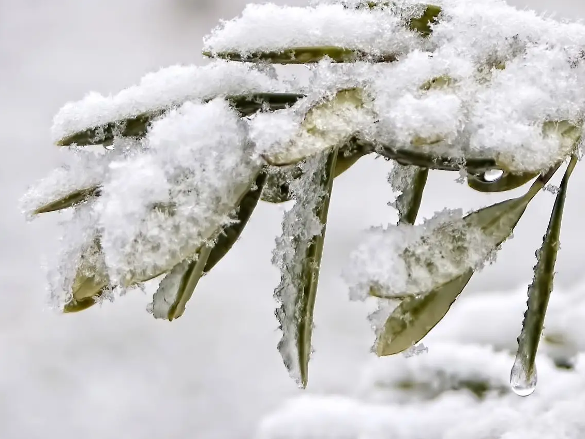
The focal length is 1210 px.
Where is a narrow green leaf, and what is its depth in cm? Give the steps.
Pixel: (148, 117)
Edges: (57, 143), (301, 94)
Size in pixels = √((301 - 57)² + (143 - 94)²) = 249 px
Actual size ≈ 5.2 cm
Depth = focal length · actual size / size in pixels = 1210 · 5.2 / 249 = 25.3 cm
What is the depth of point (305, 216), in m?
0.251
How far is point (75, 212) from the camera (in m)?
0.250
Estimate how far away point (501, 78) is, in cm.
24.8
